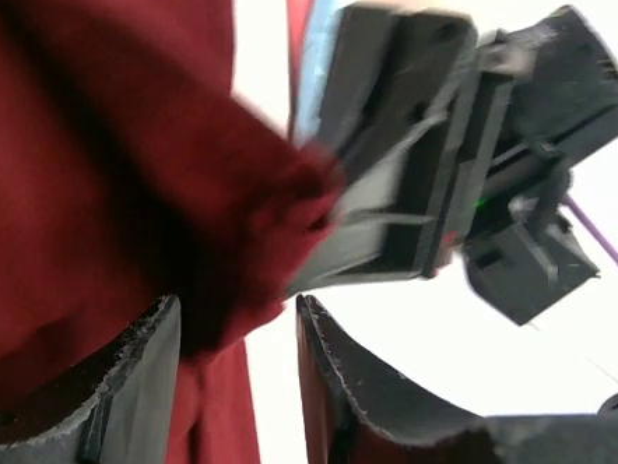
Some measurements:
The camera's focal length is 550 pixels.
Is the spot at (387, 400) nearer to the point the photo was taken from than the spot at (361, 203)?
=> Yes.
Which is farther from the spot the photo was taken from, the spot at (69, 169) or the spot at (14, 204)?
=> spot at (69, 169)
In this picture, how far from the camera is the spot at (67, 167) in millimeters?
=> 135
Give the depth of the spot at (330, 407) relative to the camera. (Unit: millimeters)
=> 83
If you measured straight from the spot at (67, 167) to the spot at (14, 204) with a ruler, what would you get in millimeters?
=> 24
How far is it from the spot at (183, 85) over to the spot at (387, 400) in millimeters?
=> 83
